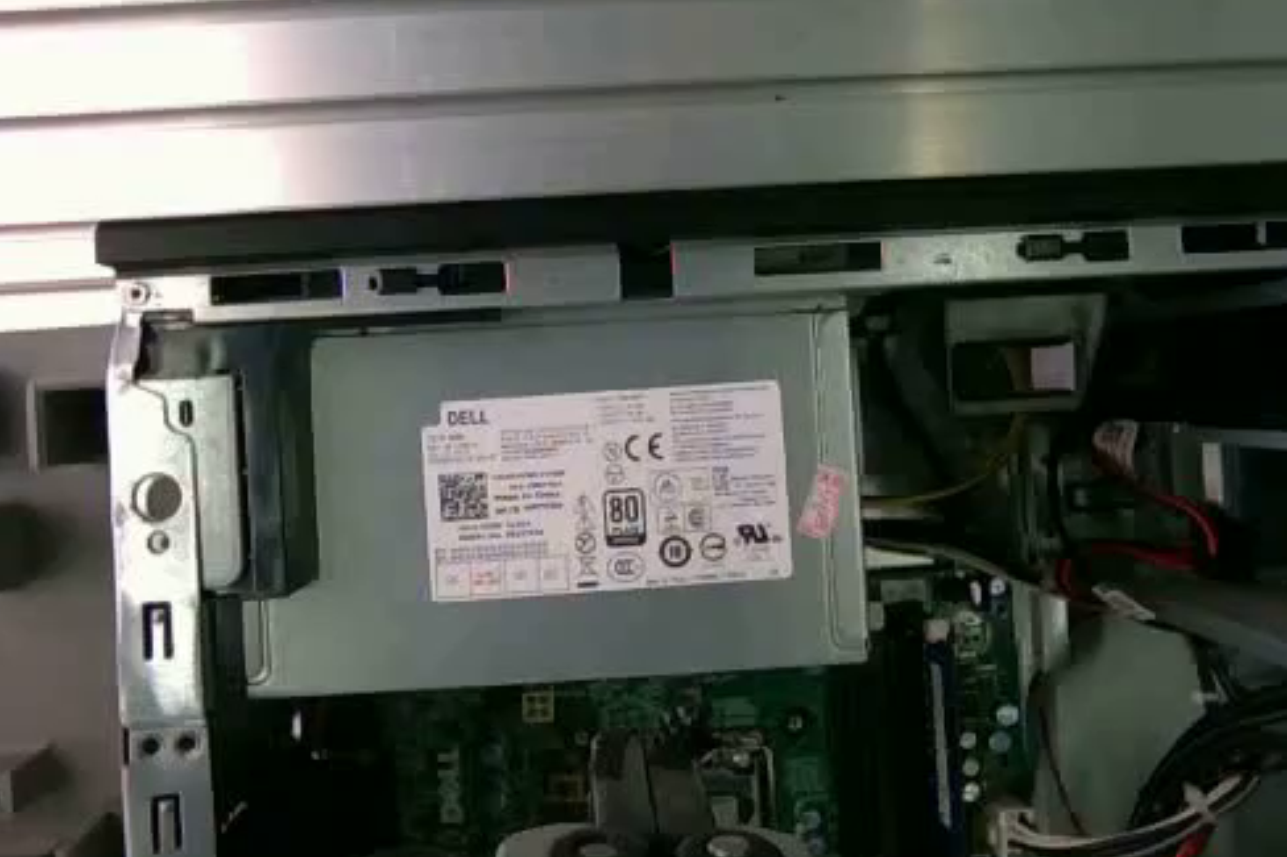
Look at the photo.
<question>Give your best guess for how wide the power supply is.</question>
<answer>78 mm</answer>
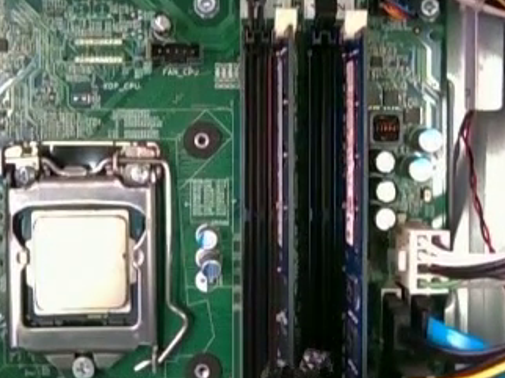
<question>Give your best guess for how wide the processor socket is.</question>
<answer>31 mm</answer>
